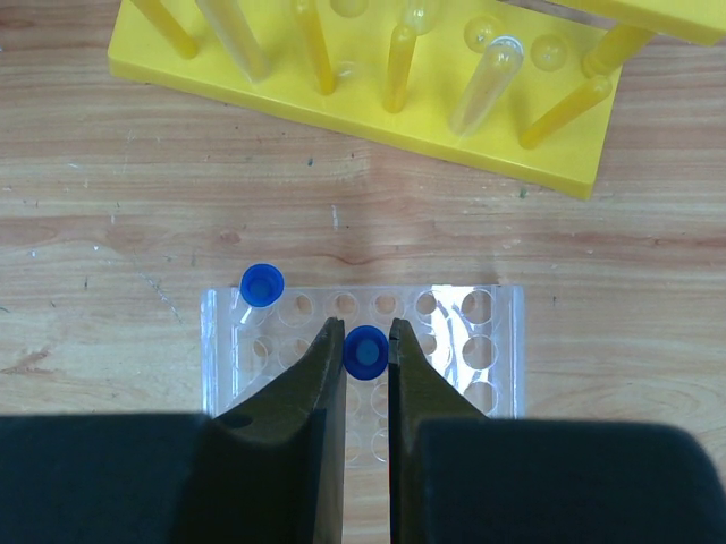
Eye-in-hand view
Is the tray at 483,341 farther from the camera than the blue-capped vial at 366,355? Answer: yes
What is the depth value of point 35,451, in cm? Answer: Point 35,451 has a depth from the camera of 3 cm.
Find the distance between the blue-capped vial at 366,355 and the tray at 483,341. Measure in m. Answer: The blue-capped vial at 366,355 and the tray at 483,341 are 0.12 m apart.
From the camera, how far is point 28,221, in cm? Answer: Point 28,221 appears at a camera distance of 24 cm.
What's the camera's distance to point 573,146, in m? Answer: Point 573,146 has a depth from the camera of 0.22 m.
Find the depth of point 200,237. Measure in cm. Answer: The estimated depth of point 200,237 from the camera is 24 cm.
